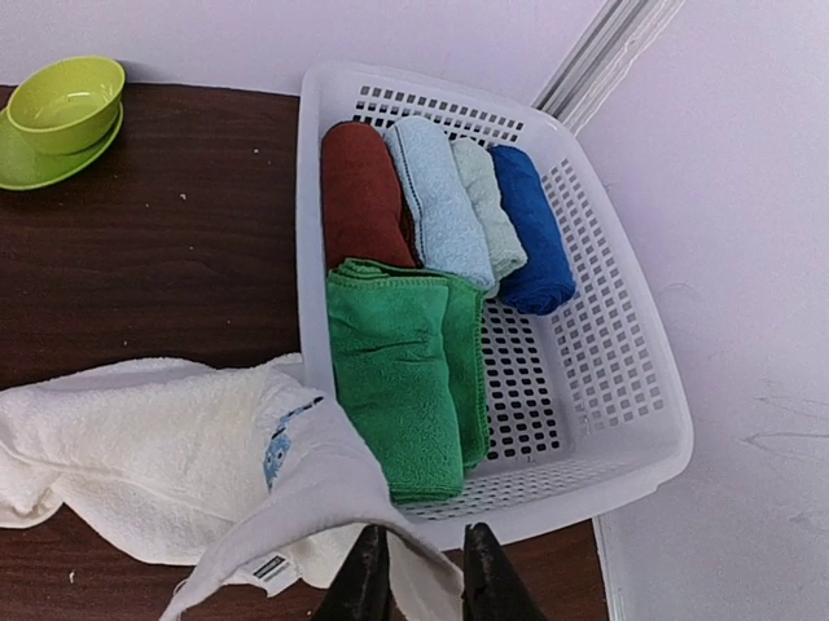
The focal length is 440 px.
Relative to the jaws, the side-to-side position of the towel at column 542, row 285 is 93 mm to the right.
Along the gripper's pointing direction, the towel at column 542, row 285 lies ahead of the fingertips by 253 mm.
